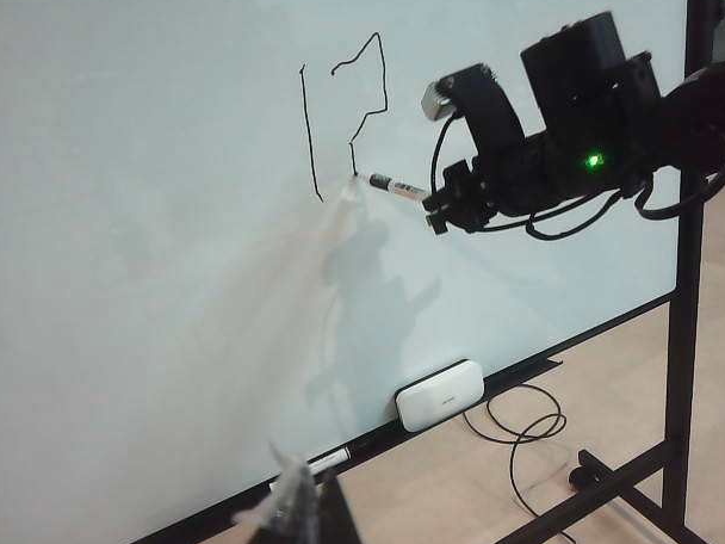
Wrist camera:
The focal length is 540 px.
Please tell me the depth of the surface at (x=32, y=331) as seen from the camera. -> 529mm
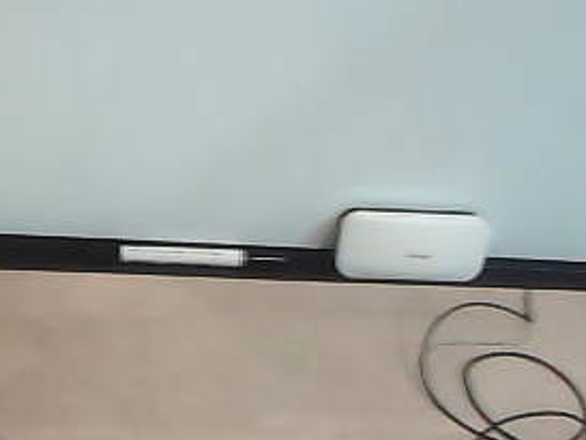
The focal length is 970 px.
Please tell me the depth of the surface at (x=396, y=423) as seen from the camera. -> 1750mm
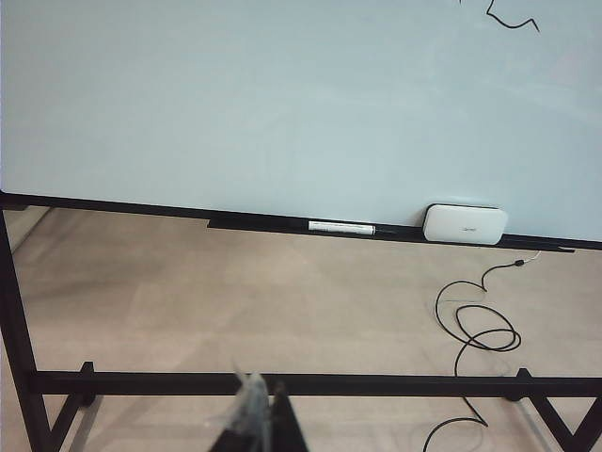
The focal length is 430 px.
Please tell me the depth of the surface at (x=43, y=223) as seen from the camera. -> 1903mm
